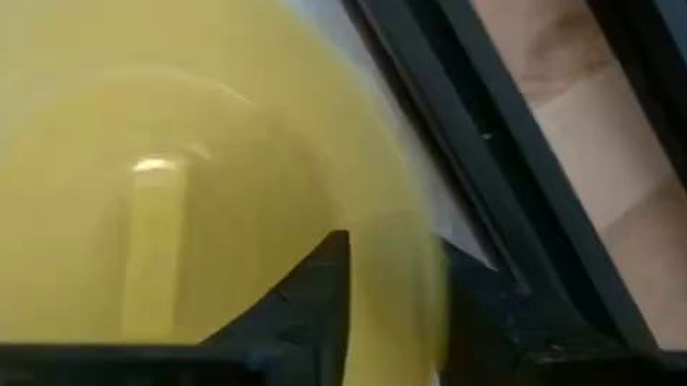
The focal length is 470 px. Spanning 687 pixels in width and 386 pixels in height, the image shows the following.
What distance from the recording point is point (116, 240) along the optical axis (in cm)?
12.3

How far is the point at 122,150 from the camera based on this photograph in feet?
0.398

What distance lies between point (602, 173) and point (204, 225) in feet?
0.342

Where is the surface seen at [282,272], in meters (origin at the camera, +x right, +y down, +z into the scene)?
(-0.016, 0.021, 0.126)

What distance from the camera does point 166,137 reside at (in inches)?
4.79

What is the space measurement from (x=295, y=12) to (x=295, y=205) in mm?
52

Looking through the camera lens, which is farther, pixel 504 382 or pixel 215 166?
pixel 215 166

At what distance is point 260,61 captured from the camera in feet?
0.400

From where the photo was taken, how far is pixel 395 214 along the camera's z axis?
12.5 centimetres

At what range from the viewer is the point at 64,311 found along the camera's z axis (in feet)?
0.406

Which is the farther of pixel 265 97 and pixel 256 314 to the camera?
pixel 265 97

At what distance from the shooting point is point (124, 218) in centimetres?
12.2

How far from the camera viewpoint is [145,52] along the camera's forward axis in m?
0.120

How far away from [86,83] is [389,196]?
8.5 cm

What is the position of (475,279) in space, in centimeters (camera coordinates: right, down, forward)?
(2.2, 1.4, 7.9)

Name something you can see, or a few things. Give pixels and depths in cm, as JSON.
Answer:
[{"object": "yellow bowl", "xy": [148, 183], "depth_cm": 12.2}]

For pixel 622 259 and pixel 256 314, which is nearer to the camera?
pixel 256 314

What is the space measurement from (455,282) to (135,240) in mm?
85
